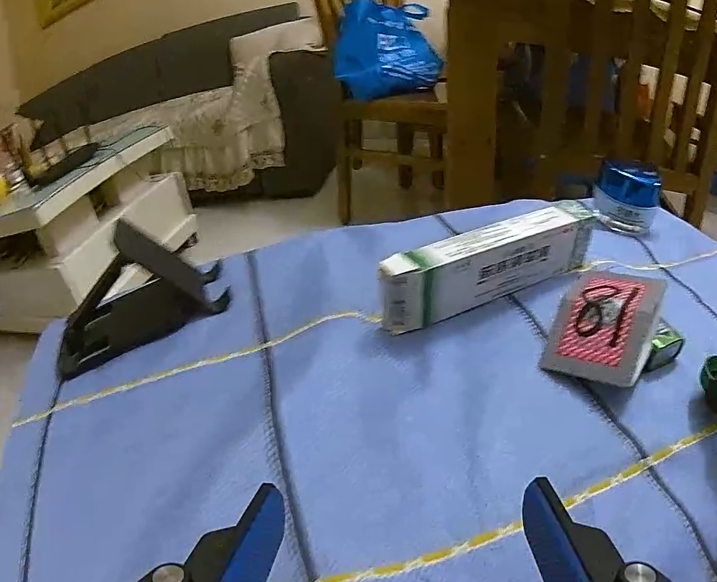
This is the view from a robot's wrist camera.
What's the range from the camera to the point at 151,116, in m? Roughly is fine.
around 1.75 metres
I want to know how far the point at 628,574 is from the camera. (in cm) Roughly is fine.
around 6 centimetres
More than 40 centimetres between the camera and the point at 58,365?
no
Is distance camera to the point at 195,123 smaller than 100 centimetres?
no
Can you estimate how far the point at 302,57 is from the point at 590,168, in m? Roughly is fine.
around 1.13 metres
